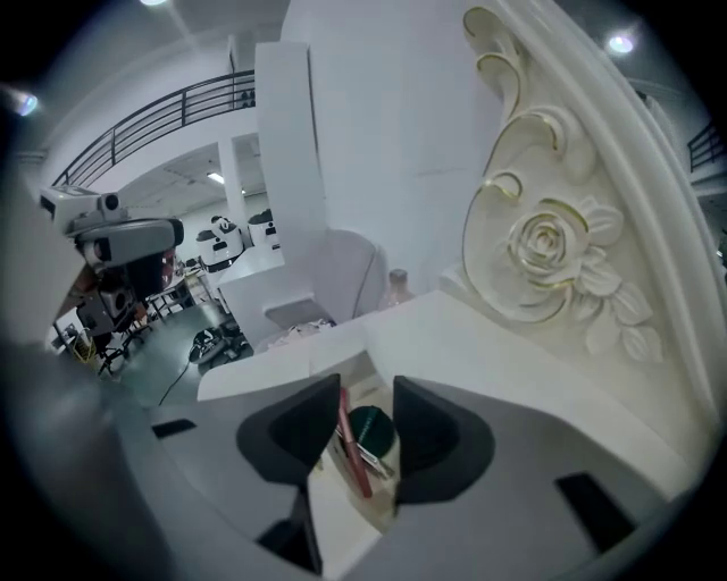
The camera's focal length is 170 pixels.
farther item, the surface at x=464, y=195 vs the dark green round compact located at x=370, y=431: the surface at x=464, y=195
less depth (the surface at x=317, y=422 vs the slim red makeup stick located at x=351, y=449): the surface at x=317, y=422
closest to lens, the surface at x=496, y=212 or the surface at x=410, y=178: the surface at x=496, y=212
distance camera to the surface at x=445, y=243: 236 mm
the surface at x=262, y=381 camera depth: 231 mm
